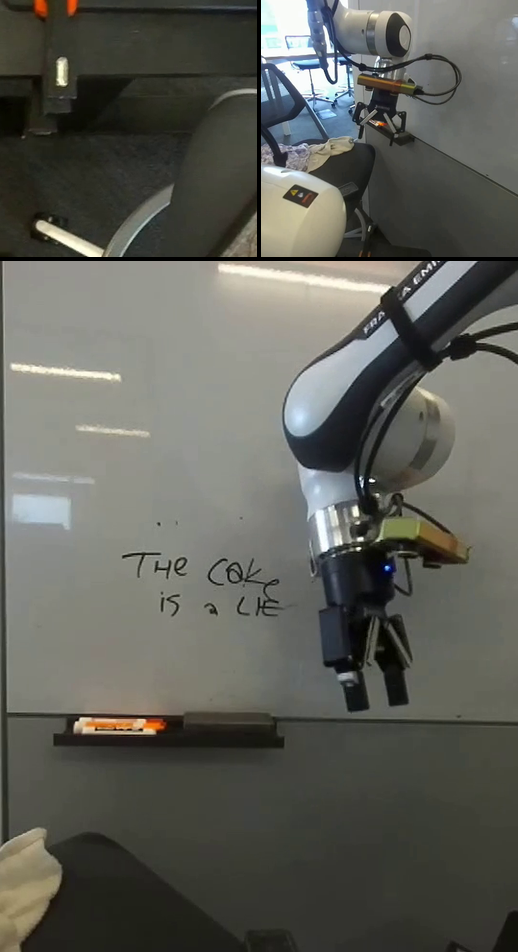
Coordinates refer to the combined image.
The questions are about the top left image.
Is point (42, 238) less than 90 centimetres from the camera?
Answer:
no
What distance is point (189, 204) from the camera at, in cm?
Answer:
about 46.7 centimetres
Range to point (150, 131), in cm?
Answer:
about 118.1 centimetres
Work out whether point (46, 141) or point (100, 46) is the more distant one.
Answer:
point (46, 141)
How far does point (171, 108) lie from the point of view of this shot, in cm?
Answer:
about 119.3 centimetres
